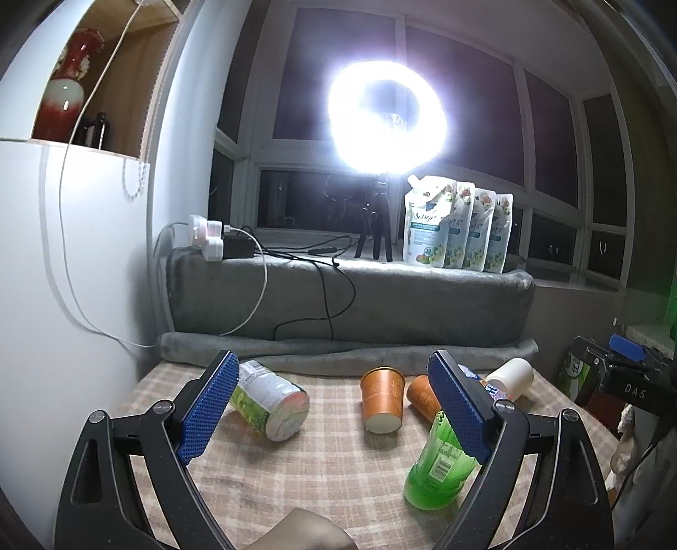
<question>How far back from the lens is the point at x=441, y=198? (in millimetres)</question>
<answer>It's about 558 millimetres away.</answer>
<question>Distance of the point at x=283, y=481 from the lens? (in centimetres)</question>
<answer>22.8 centimetres from the camera.</answer>
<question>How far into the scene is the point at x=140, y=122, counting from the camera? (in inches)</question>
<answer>I'd estimate 13.0 inches.</answer>
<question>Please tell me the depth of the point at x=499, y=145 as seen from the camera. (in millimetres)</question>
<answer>Close to 1139 millimetres.</answer>
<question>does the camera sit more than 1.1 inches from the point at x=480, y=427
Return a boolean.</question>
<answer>true</answer>
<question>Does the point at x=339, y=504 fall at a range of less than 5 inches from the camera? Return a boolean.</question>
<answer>false</answer>
